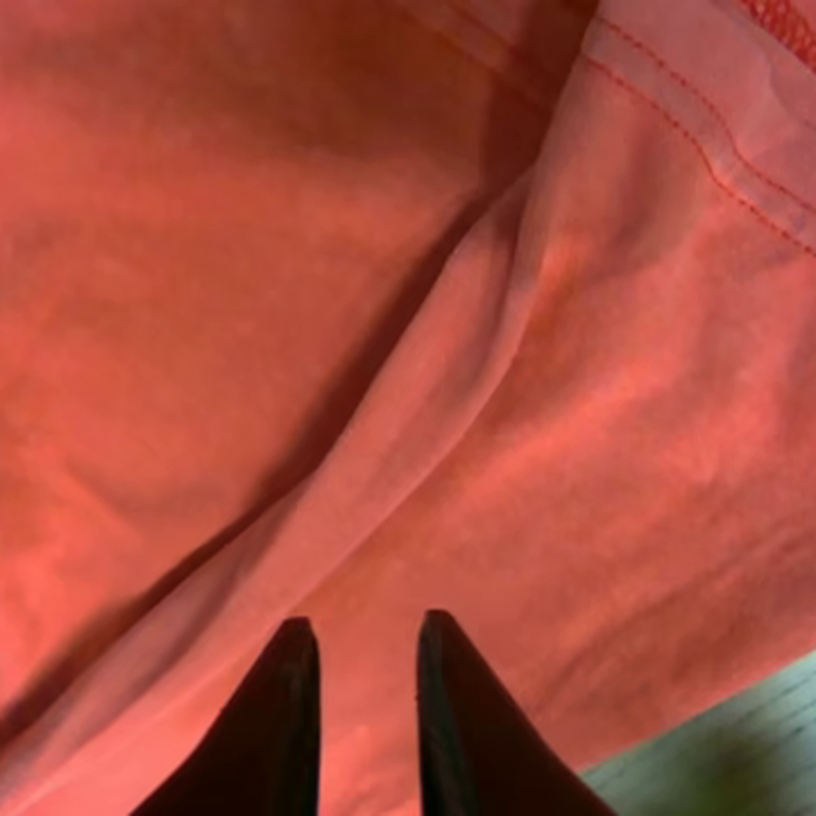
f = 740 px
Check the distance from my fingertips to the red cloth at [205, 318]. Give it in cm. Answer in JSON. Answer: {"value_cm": 11.7}
